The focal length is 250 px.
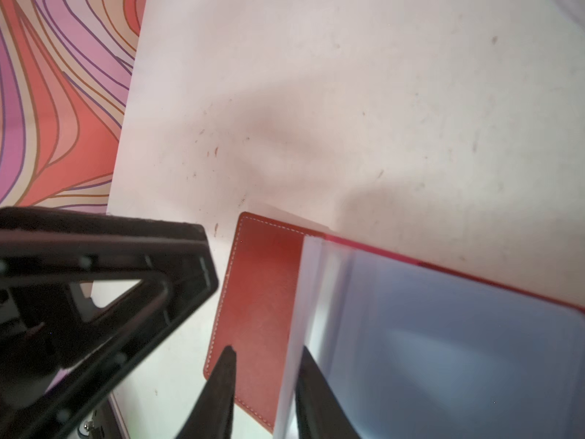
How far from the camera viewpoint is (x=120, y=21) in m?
0.397

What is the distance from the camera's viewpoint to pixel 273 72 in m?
0.172

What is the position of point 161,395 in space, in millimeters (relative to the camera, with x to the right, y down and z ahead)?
(-121, 152, 212)

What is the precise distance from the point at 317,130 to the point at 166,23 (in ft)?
1.046

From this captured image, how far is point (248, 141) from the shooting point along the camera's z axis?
180mm

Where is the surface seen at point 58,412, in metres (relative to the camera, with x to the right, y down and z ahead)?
(-0.057, 0.044, 0.053)

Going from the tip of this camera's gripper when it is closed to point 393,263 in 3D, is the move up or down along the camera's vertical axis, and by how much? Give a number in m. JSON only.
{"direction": "up", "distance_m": 0.033}

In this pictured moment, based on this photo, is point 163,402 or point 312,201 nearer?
point 312,201

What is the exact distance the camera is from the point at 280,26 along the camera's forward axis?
0.173 m

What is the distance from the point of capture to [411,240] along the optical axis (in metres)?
0.109

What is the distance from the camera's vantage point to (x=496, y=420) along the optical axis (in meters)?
0.086

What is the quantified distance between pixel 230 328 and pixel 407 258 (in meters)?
0.107

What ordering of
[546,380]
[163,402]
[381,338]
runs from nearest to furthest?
1. [546,380]
2. [381,338]
3. [163,402]

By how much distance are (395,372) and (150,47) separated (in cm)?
45.9

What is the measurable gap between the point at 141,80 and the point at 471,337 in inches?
18.06

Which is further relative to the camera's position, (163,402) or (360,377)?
(163,402)

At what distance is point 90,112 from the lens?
386mm

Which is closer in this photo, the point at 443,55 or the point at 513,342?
the point at 513,342

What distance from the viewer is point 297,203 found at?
14.6 centimetres

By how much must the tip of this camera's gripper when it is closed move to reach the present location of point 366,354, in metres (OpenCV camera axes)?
(0.044, 0.004, 0.016)

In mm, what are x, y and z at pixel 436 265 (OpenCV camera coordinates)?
(55, 17, 103)

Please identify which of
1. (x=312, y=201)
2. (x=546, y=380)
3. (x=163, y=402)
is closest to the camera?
(x=546, y=380)

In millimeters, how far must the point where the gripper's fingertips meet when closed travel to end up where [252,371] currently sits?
55

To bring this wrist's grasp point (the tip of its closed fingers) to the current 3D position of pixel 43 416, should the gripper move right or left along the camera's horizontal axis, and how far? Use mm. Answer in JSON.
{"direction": "left", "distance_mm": 46}

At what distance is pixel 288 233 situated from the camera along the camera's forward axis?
13.8 cm

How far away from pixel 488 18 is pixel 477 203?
0.067 meters

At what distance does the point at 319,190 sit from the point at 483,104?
0.072m
